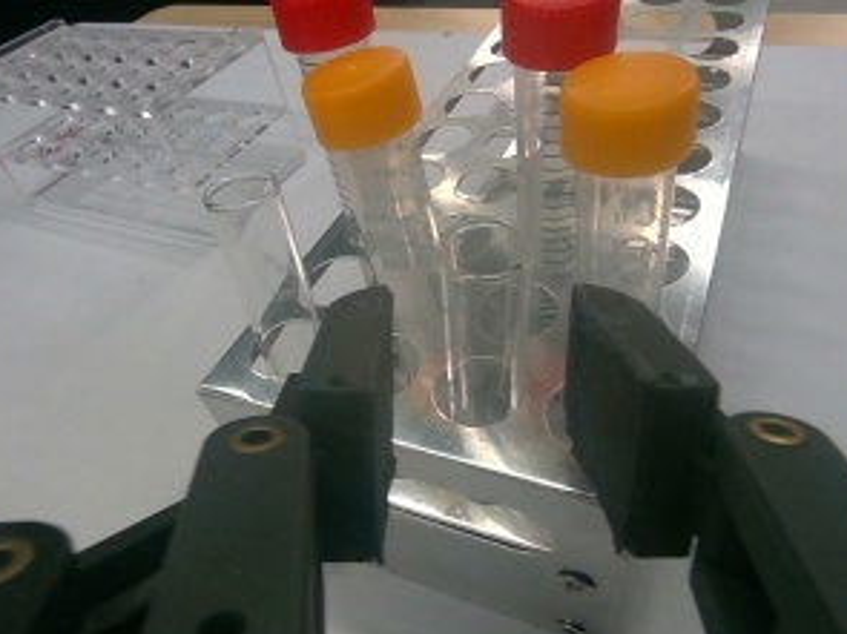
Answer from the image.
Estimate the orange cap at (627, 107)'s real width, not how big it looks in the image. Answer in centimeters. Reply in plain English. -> The width of the orange cap at (627, 107) is 2.0cm.
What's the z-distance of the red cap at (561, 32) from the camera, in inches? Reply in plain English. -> The red cap at (561, 32) is at a depth of 4.2in.
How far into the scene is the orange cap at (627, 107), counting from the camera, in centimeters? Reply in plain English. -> The distance between the lens and the orange cap at (627, 107) is 8.9cm.
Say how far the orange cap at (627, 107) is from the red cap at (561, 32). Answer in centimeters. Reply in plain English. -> From the orange cap at (627, 107) to the red cap at (561, 32) it is 2.6cm.
